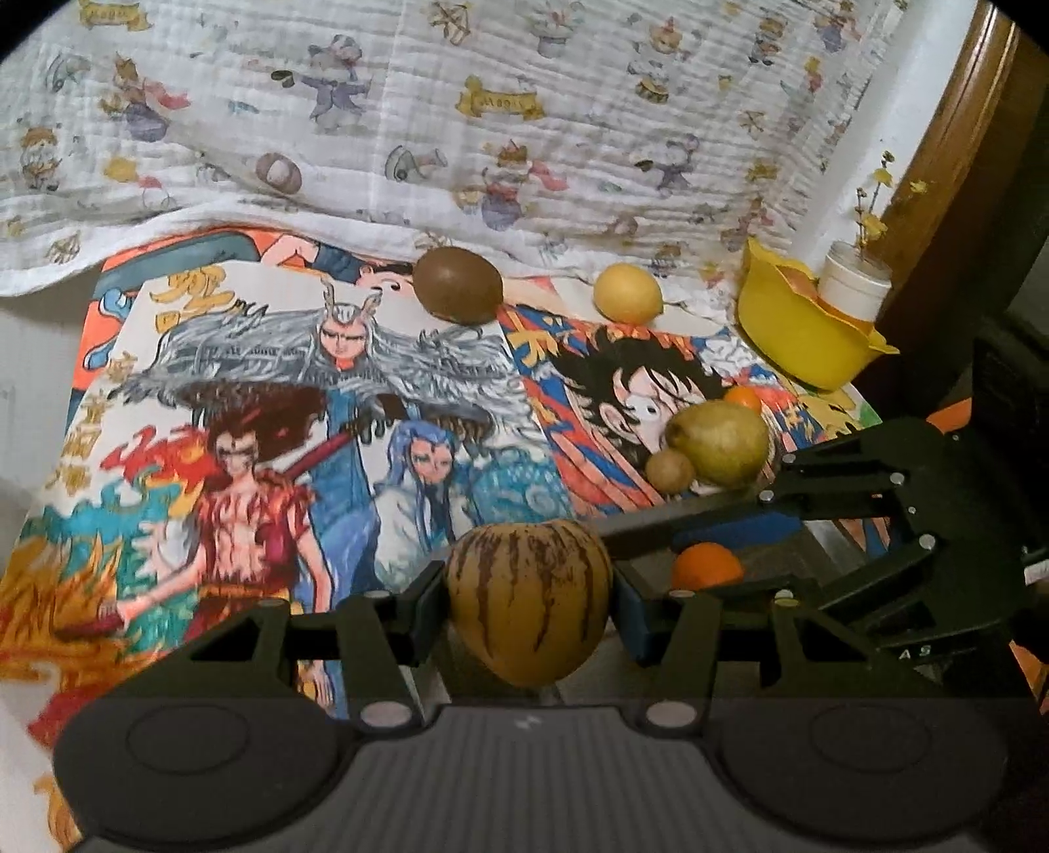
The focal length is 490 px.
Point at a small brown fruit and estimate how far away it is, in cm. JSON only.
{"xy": [669, 470], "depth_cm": 27.1}
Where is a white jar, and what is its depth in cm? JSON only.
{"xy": [856, 278], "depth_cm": 40.2}
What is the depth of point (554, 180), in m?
0.365
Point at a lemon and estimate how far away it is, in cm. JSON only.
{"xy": [628, 292], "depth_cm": 39.9}
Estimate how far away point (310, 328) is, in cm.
26.7
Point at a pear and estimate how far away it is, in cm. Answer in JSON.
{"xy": [722, 442], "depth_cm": 27.2}
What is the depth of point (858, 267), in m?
0.405
